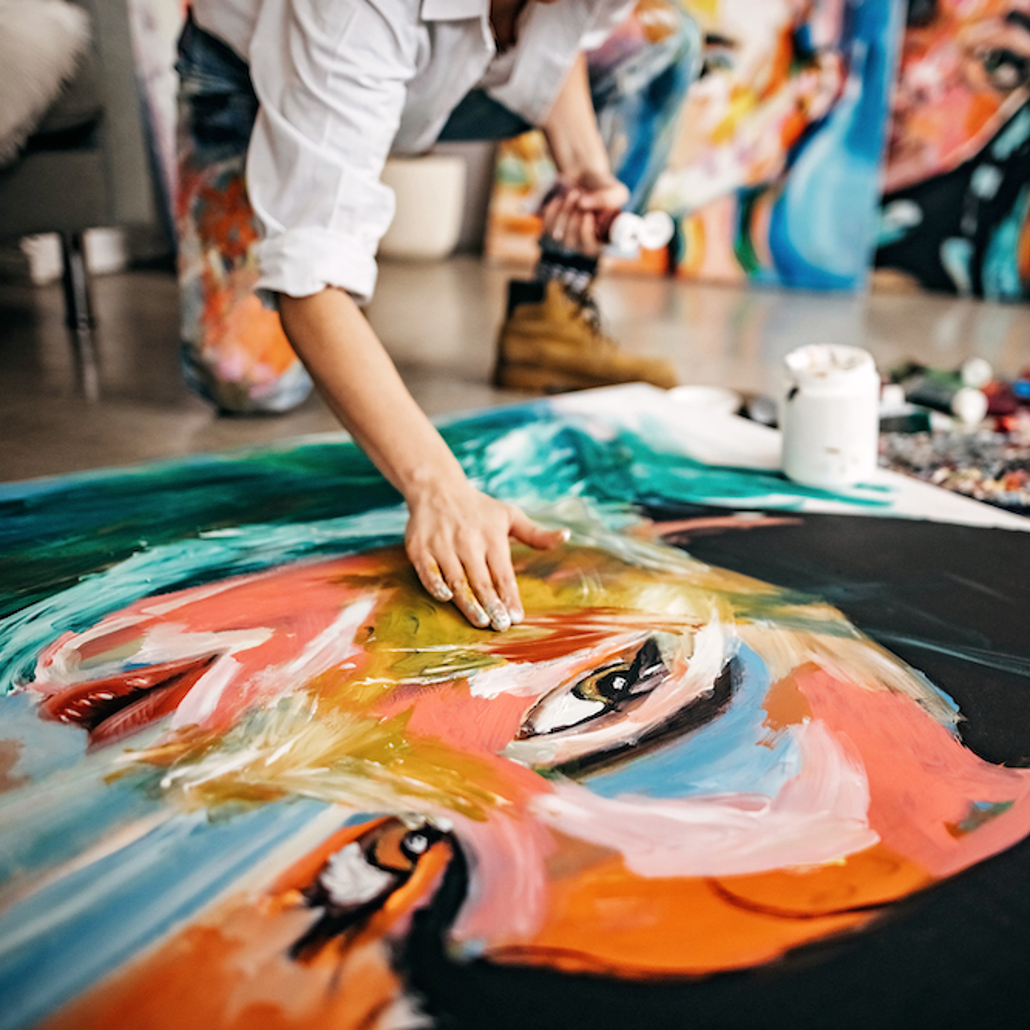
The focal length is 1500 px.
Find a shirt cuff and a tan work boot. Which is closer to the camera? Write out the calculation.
Shirt cuff: at (314, 264), depth ~ 133.4 cm
Tan work boot: at (564, 345), depth ~ 203.0 cm
Depths: 133.4 < 203.0
Answer: shirt cuff
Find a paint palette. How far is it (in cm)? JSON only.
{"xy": [1004, 473], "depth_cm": 167.9}
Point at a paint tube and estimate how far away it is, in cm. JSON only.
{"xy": [626, 227], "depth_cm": 173.7}
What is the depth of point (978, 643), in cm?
127.6
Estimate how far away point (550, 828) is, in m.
1.054
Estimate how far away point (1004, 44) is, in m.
2.736
